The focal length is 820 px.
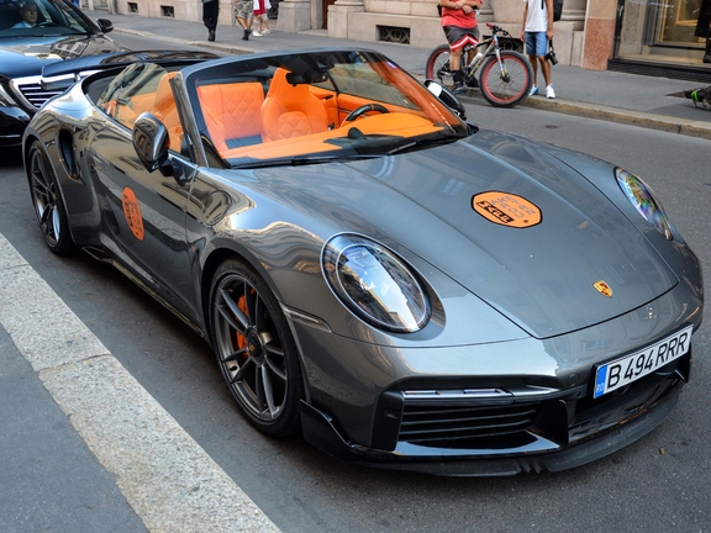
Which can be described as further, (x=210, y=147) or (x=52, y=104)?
(x=52, y=104)

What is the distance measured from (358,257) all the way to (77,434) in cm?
132

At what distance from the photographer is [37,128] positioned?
16.2ft

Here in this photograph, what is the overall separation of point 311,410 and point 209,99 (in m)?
1.60

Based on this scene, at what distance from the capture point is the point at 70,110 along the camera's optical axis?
182 inches

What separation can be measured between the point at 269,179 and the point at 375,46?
14231mm

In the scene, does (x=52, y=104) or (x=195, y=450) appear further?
(x=52, y=104)

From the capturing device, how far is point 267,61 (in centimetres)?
391

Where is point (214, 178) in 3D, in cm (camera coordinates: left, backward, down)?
(57, -329, -36)

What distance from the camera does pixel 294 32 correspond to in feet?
65.0

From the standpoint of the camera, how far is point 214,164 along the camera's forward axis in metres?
3.37

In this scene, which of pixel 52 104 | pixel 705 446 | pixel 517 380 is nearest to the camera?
pixel 517 380

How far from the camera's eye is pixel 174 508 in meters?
2.67

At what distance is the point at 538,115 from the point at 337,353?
8107 mm

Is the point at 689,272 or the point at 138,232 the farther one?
the point at 138,232

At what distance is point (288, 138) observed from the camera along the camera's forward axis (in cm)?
364

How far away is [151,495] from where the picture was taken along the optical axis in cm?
274

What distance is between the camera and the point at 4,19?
26.4ft

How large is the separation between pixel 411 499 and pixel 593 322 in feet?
2.73

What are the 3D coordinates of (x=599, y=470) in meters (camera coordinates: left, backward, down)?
(-0.84, -2.82, 0.70)

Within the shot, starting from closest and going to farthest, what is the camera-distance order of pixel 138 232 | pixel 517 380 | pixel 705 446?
pixel 517 380
pixel 705 446
pixel 138 232

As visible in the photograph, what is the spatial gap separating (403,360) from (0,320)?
8.50ft

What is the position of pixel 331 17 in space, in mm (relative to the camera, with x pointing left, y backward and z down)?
(546, -18546, -5646)
